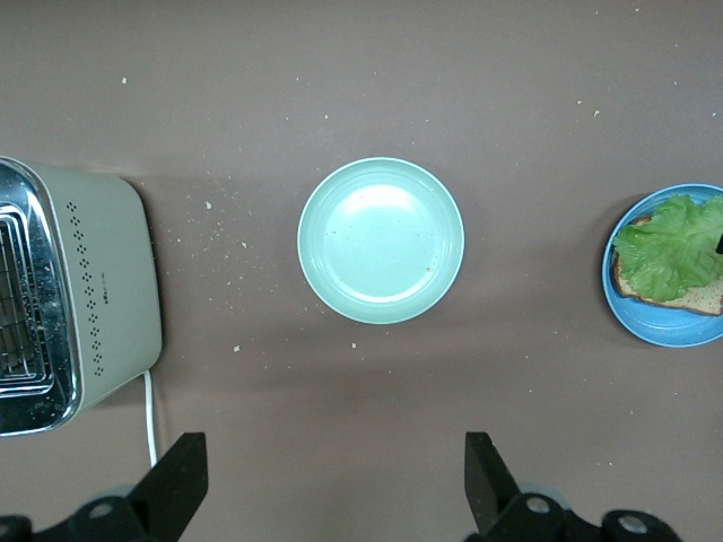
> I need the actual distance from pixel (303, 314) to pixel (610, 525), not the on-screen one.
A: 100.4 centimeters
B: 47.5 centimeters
B
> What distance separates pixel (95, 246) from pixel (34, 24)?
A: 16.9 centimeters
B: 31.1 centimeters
B
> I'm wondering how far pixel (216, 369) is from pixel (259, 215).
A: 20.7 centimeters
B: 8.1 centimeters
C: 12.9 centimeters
A
